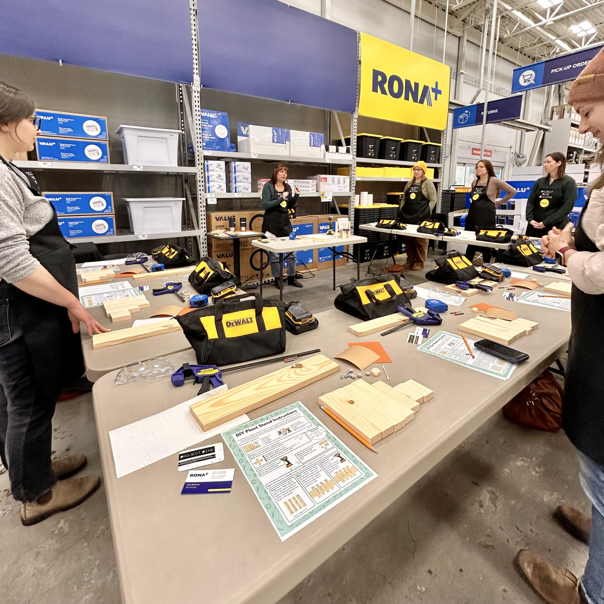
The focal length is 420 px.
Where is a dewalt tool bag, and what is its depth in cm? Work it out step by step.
Location: (235, 329)
Endpoints: (185, 335), (284, 323)
Size in pixels = sqrt((284 - 185)^2 + (335 - 323)^2) = 100 px
Real size: about 26.9 cm
Distance = focal length * real size / size in pixels = 420 * 26.9 / 100 = 113.0 cm
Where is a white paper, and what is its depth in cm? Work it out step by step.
Location: (162, 436)
Endpoints: (113, 455), (246, 415)
Size in pixels = sqrt((246 - 113)^2 + (455 - 415)^2) = 139 px
Real size: about 27.8 cm
Distance = focal length * real size / size in pixels = 420 * 27.8 / 139 = 84.0 cm
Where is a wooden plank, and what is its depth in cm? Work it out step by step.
Location: (261, 391)
Endpoints: (195, 417), (334, 362)
Size in pixels = sqrt((334 - 195)^2 + (417 - 362)^2) = 149 px
Real size: about 33.8 cm
Distance = focal length * real size / size in pixels = 420 * 33.8 / 149 = 95.3 cm
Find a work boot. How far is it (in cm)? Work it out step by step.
Location: (59, 499)
Endpoints: (21, 518), (99, 478)
Size in pixels = sqrt((99 - 21)^2 + (518 - 478)^2) = 88 px
Real size: about 28.5 cm
Distance = focal length * real size / size in pixels = 420 * 28.5 / 88 = 136.0 cm
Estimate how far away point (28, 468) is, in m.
1.218
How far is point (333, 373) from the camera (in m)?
1.067
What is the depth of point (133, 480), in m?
0.755
